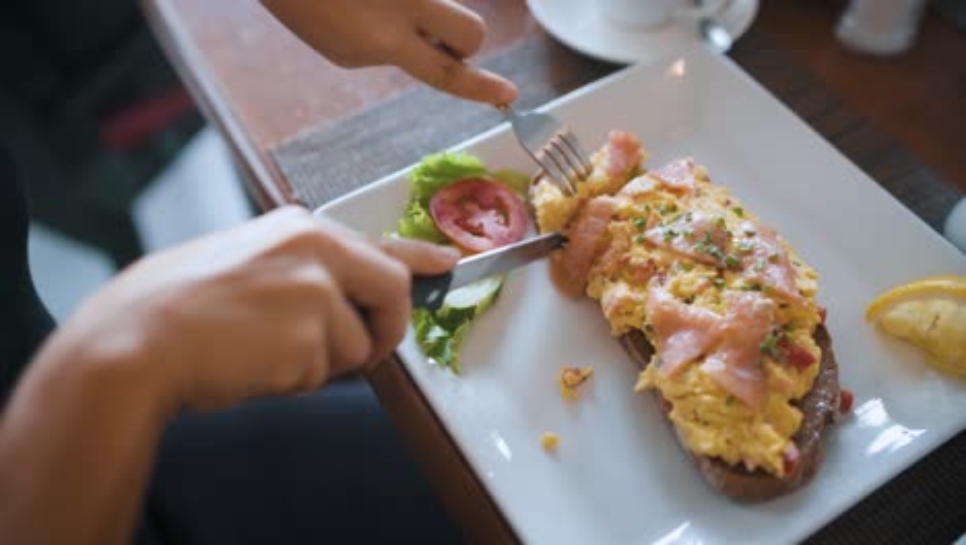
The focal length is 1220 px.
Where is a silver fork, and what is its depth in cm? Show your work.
Pixel: (550, 147)
Edge pixels: (508, 106), (583, 178)
Span in the image = √((583 - 508)² + (178 - 106)²) = 104 px
Actual span ≈ 5.1 cm
Depth = focal length · actual span / span in the image = 1220 · 5.1 / 104 = 59.8 cm
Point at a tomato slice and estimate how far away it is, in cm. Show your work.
Pixel: (479, 213)
Edge pixels: (430, 205), (525, 223)
Span in the image = √((525 - 430)² + (223 - 205)²) = 97 px
Actual span ≈ 4.8 cm
Depth = focal length · actual span / span in the image = 1220 · 4.8 / 97 = 60.4 cm
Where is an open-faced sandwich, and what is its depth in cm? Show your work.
Pixel: (700, 314)
Edge pixels: (593, 157), (812, 475)
Span in the image = √((812 - 593)² + (475 - 157)²) = 386 px
Actual span ≈ 17.1 cm
Depth = focal length · actual span / span in the image = 1220 · 17.1 / 386 = 54.0 cm
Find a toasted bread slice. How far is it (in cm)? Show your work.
Pixel: (803, 438)
Edge pixels: (659, 403), (822, 438)
Span in the image = √((822 - 659)² + (438 - 403)²) = 167 px
Actual span ≈ 7.1 cm
Depth = focal length · actual span / span in the image = 1220 · 7.1 / 167 = 51.9 cm
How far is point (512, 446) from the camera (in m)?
0.535
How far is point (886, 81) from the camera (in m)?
0.678
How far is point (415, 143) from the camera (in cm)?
65.2
